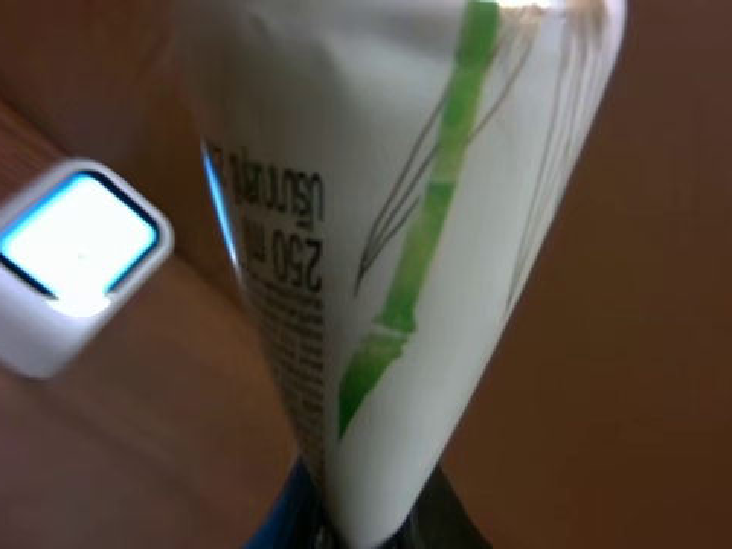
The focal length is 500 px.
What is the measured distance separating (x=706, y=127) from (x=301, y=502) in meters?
0.320

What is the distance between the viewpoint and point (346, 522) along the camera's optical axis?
0.068m

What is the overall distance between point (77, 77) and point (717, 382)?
56.1cm

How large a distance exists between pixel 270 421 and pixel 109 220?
21.8cm

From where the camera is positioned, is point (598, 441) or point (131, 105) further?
point (598, 441)

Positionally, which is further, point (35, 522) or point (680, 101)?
point (35, 522)

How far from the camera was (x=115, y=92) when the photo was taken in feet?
1.279

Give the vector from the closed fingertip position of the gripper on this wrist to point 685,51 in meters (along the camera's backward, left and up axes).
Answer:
(-0.168, -0.172, 0.154)

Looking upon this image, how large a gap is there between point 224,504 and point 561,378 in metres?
0.298

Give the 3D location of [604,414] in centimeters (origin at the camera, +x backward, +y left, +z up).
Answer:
(-43.9, -21.3, -12.4)

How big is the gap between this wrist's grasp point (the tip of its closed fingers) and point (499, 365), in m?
0.371

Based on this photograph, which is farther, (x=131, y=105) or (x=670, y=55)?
(x=131, y=105)

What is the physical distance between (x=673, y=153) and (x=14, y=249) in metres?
0.410

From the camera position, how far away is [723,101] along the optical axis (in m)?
0.272

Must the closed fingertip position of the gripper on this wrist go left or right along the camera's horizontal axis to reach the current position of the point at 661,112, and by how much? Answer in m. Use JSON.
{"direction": "right", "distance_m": 0.171}

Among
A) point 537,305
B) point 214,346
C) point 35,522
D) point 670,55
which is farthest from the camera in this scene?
point 214,346

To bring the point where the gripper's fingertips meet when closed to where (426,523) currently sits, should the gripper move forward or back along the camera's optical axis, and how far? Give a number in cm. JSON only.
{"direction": "back", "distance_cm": 3.5}

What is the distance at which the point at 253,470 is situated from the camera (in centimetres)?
41.2

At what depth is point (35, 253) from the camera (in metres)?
0.313

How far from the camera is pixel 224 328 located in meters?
0.455

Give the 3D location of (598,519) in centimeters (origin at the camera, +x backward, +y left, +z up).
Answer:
(-52.4, -24.8, -26.1)

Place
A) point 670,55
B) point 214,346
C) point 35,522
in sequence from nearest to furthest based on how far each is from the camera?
point 670,55 < point 35,522 < point 214,346

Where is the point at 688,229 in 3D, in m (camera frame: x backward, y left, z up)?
(-0.320, -0.211, 0.029)

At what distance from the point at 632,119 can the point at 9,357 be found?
1.409ft

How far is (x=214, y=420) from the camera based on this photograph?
41.0cm

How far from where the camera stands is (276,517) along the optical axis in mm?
61

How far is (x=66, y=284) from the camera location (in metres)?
0.318
